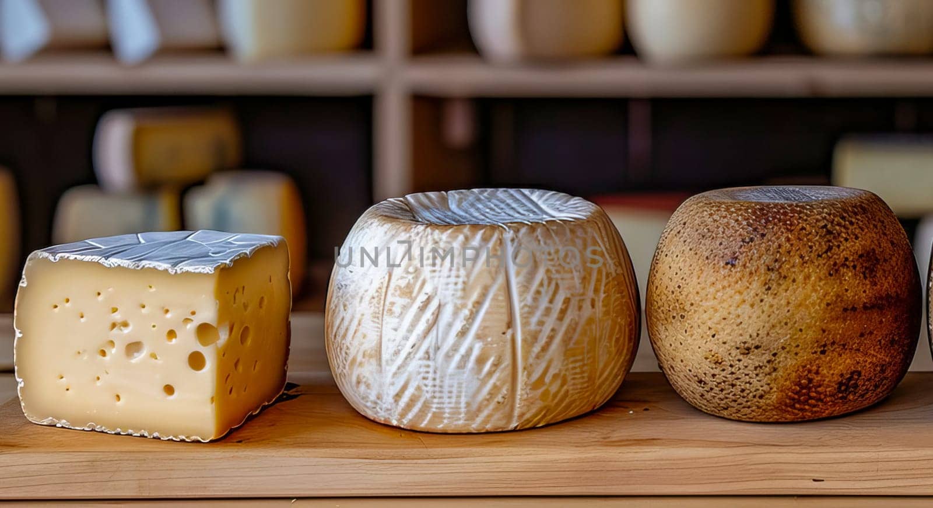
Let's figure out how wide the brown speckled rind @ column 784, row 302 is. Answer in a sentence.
My estimate is 17.5 cm.
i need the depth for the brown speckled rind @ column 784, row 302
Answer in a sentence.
It's roughly 89.2 cm from the lens.
